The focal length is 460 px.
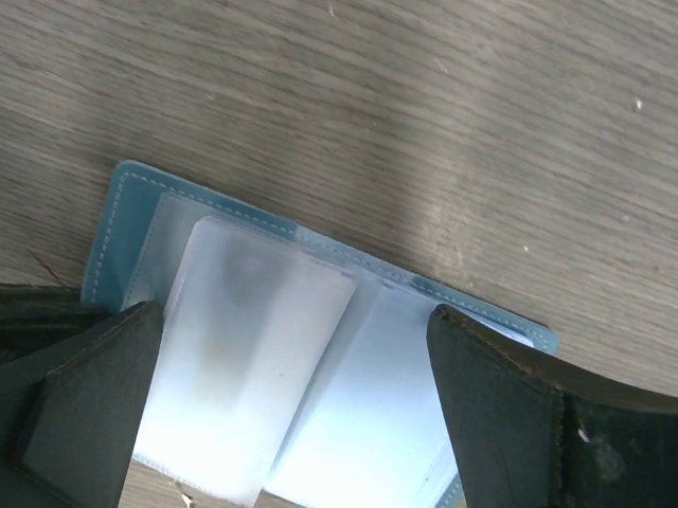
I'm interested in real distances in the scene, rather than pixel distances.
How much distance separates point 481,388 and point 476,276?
0.057 metres

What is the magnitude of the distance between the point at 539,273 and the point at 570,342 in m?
0.030

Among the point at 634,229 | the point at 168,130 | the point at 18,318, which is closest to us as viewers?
the point at 18,318

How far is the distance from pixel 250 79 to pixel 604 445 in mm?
122

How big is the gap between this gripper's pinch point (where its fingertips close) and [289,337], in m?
0.011

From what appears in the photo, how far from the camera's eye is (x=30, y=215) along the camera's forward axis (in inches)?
5.60

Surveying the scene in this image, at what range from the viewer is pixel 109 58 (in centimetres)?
13.0

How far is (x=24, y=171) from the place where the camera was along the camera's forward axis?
0.453 feet

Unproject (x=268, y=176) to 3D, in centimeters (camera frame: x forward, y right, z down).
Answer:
(14.4, -2.2, -2.5)

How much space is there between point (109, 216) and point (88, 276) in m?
0.022

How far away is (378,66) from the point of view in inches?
5.38

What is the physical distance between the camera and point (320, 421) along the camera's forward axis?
16.8 centimetres

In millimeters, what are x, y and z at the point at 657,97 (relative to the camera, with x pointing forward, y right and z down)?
(145, 95, -47)

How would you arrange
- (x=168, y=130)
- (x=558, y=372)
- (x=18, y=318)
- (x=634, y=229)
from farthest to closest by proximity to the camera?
1. (x=634, y=229)
2. (x=168, y=130)
3. (x=18, y=318)
4. (x=558, y=372)

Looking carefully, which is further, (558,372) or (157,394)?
(157,394)

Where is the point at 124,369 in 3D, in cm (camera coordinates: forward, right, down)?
(11.5, -5.6, 3.0)

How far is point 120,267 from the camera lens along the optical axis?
0.479ft

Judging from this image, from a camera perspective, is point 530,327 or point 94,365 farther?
point 530,327

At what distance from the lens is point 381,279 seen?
15.5cm

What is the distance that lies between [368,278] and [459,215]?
0.118 feet

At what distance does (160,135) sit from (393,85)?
0.073 meters

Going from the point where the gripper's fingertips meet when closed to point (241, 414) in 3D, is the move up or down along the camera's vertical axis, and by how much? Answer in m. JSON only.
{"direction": "down", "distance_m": 0.038}

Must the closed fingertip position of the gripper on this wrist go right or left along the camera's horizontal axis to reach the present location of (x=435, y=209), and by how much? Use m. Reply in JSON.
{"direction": "right", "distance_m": 0.047}

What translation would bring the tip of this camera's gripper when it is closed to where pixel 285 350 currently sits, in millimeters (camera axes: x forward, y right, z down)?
(9, -3, 14)

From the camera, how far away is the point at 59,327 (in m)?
0.127

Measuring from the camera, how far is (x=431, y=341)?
5.81 inches
